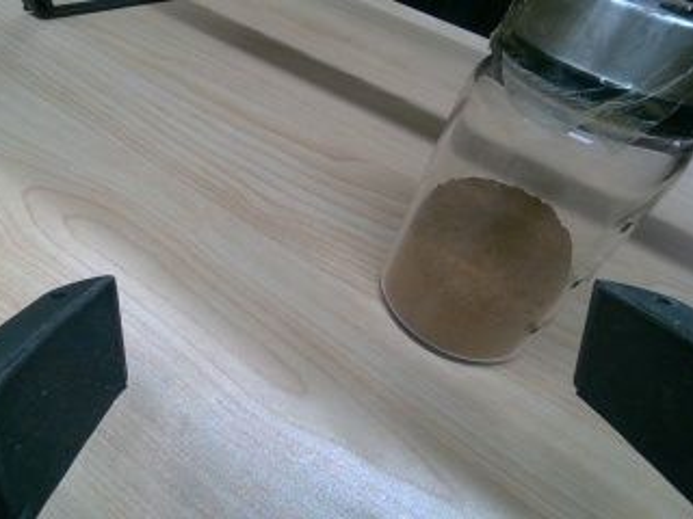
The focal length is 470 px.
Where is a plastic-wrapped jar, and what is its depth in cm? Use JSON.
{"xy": [611, 78], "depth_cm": 9.5}
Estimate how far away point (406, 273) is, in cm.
15.5
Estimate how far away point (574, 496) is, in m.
0.13
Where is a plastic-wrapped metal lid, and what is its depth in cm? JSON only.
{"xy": [670, 50], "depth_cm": 8.9}
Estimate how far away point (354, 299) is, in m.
0.17
